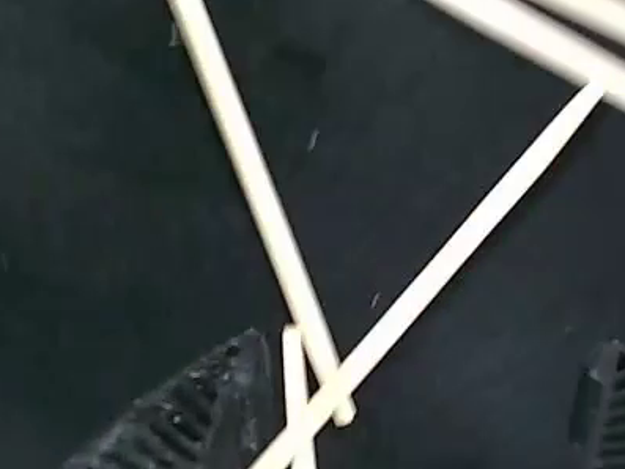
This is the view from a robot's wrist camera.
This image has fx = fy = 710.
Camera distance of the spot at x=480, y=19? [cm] 16.8 cm
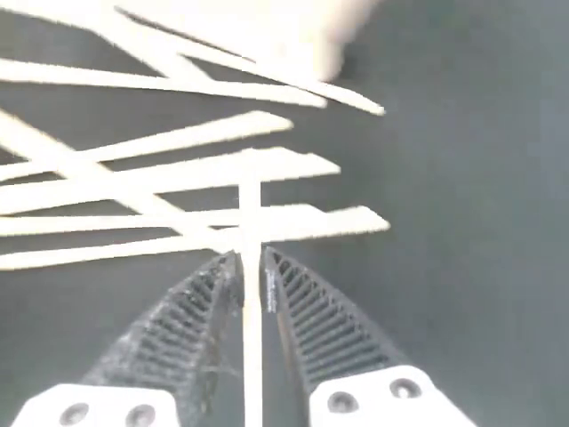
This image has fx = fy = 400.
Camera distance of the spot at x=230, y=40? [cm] 21.9 cm
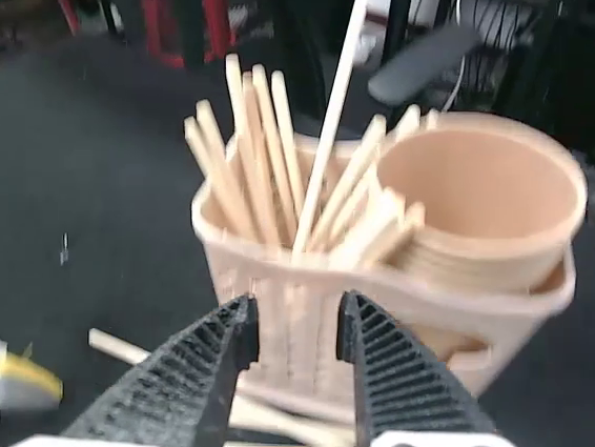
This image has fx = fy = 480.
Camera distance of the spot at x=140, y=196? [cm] 42.5 cm
